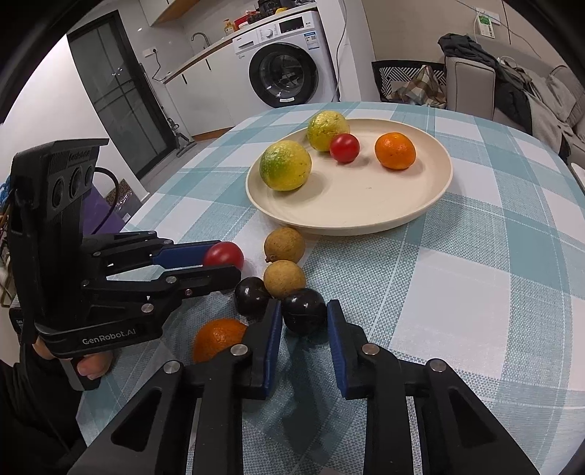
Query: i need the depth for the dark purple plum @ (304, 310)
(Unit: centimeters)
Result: approx. 11.3 centimeters
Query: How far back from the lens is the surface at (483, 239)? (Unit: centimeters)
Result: approx. 13.5 centimeters
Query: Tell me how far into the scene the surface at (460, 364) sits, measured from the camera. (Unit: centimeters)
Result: approx. 9.2 centimeters
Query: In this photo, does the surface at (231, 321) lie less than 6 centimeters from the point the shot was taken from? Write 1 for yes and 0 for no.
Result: 0
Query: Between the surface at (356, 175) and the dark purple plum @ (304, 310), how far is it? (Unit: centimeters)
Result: approx. 15.8 centimeters
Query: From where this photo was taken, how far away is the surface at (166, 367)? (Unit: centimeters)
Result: approx. 6.3 centimeters
